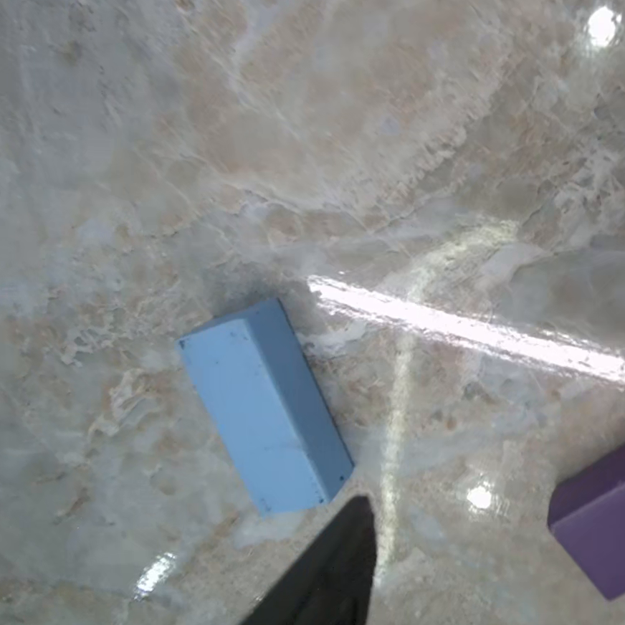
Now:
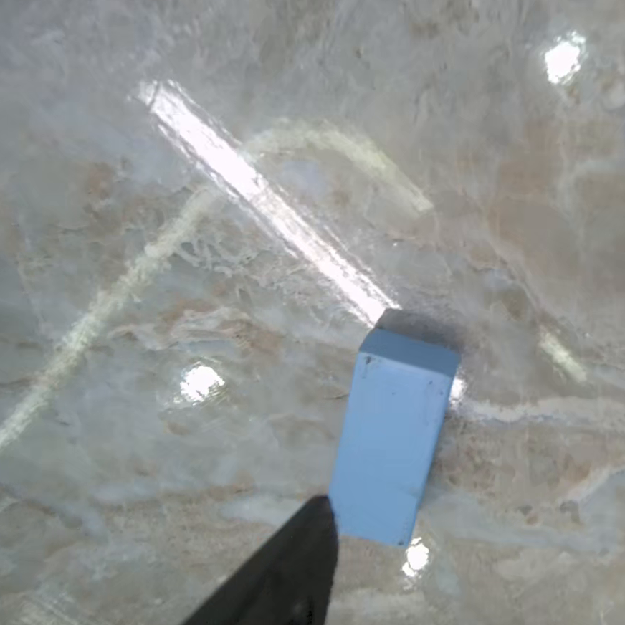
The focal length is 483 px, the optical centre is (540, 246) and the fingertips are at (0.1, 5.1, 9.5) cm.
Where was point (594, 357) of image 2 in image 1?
[377, 221]
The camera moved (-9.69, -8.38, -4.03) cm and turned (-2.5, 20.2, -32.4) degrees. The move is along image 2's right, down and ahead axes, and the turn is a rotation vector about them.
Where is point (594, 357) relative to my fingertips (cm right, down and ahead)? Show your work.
Match in image 1: (377, 221)
Lens distortion: small
With the camera's turn undone = (377, 221) rotated by (2.5, -20.2, 32.4) degrees = (217, 39)
Shift in x = 217 - 594 = -377 px
Pixels from centre = 217 - 540 = -323 px
Depth = (focal length * move right - pixels from centre * move ahead) / shift = (483 * (-9.69) - (-323) * (-4.03)) / (-377) = (-4680.27 - 1301.69) / (-377) = -5981.96 / (-377) = 15.9 cm
Right of the camera: about 1.8 cm
Down from the camera: about 3.4 cm
From the fingertips = (right, down, depth) - fingertips = (1.8, 3.4, 15.9) - (0.1, 5.1, 9.5) = (1.7, -1.7, 6.4) cm
Between the fingers? no
